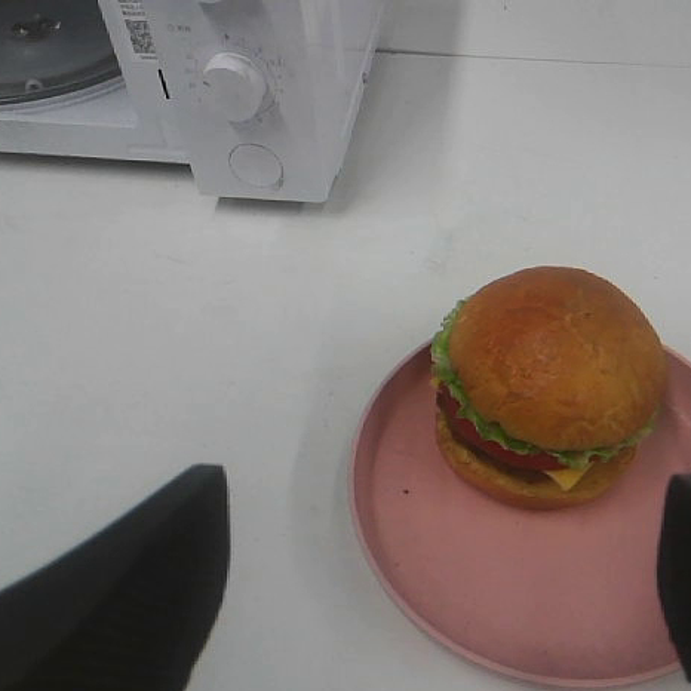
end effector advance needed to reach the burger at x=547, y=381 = 19.8 cm
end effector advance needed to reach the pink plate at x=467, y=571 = 18.7 cm
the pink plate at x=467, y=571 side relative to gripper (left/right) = Right
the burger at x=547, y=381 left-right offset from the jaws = 4.7 cm right
